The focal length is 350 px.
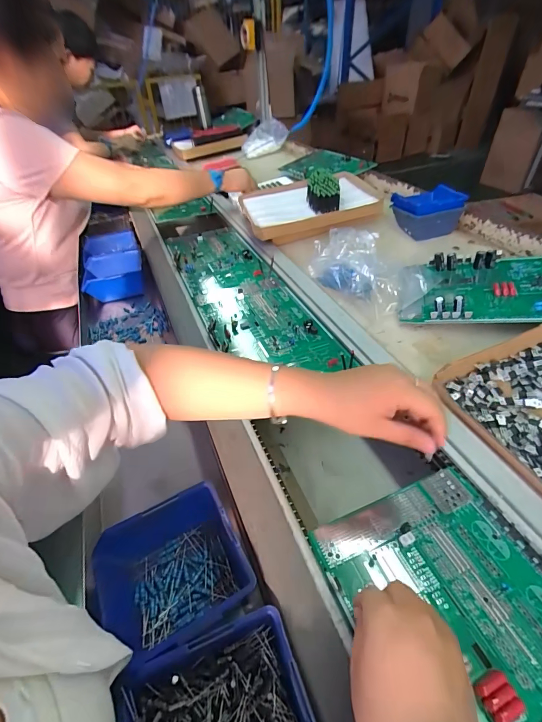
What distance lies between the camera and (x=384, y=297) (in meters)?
0.604

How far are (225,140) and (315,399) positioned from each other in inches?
78.42

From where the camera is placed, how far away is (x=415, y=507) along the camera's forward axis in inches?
14.27

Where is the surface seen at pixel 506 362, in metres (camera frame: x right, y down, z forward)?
(0.332, 0.002, 0.496)

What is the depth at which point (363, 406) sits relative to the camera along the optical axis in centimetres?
29.7

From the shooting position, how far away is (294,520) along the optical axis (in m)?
0.354

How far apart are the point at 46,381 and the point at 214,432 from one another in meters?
0.190

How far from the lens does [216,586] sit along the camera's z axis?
352mm

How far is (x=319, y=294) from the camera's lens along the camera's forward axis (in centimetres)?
69.0

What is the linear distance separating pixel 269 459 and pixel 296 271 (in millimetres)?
481

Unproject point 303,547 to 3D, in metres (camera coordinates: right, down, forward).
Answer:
(0.031, 0.176, 0.333)

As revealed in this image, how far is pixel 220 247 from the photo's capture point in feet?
2.952

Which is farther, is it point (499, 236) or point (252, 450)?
point (499, 236)

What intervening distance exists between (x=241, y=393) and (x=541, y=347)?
45.9 centimetres

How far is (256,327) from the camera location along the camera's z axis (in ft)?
2.028

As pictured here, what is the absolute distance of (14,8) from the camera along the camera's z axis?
789mm

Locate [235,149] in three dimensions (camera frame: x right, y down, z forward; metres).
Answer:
(-0.193, -1.145, 1.904)

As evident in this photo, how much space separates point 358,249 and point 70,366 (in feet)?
1.845

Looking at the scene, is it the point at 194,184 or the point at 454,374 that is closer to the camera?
the point at 454,374

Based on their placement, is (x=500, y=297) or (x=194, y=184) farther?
(x=194, y=184)

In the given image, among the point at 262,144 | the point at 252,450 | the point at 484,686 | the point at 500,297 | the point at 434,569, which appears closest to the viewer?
the point at 484,686

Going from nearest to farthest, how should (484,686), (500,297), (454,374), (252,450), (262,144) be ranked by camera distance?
(484,686)
(252,450)
(454,374)
(500,297)
(262,144)

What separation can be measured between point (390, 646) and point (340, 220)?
0.829 metres
